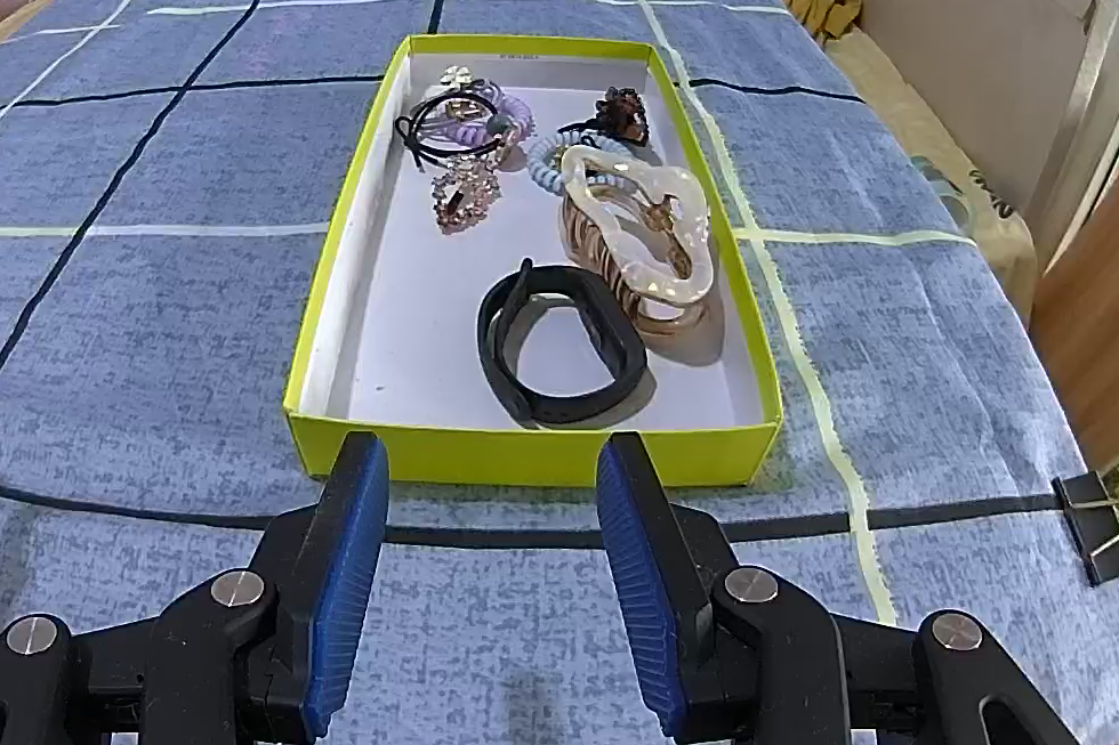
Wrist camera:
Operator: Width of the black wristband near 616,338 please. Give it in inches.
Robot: It measures about 2.1 in.
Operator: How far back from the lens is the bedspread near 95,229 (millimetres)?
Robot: I'd estimate 315 mm.
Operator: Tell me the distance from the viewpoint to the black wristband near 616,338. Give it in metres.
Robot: Close to 0.240 m.
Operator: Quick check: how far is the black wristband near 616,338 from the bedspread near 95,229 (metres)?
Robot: Roughly 0.257 m.
